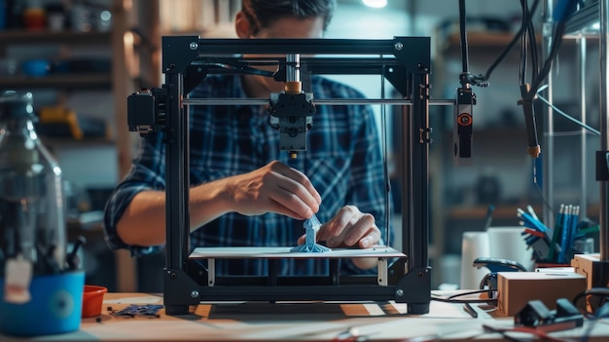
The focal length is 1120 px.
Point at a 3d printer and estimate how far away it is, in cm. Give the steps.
Location: (291, 127)
Edge pixels: (162, 62), (428, 267)
Apparent size = √((428 - 162)² + (267 - 62)²) = 336 px
Real size ≈ 48.5 cm
Distance = focal length × real size / apparent size = 1120 × 48.5 / 336 = 161.7 cm
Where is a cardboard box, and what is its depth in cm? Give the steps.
Location: (535, 288)
Edge pixels: (497, 294), (585, 282)
Apparent size = √((585 - 497)² + (294 - 282)²) = 89 px
Real size ≈ 12.7 cm
Distance = focal length × real size / apparent size = 1120 × 12.7 / 89 = 159.8 cm
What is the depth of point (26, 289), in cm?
144.5
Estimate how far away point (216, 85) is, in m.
2.29
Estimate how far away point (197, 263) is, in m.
1.65
